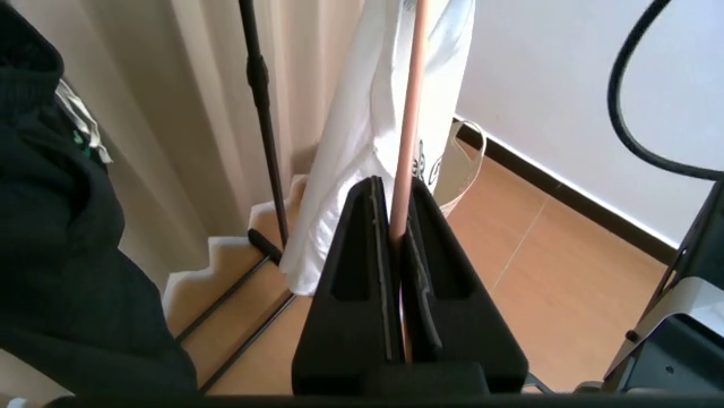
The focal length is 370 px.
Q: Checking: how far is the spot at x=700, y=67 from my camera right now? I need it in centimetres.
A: About 95 cm.
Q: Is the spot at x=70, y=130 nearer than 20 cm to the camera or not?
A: No.
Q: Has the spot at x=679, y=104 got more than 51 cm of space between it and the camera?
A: Yes.
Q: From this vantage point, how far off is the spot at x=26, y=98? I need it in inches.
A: About 12 in.
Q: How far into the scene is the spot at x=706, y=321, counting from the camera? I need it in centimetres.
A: About 33 cm.
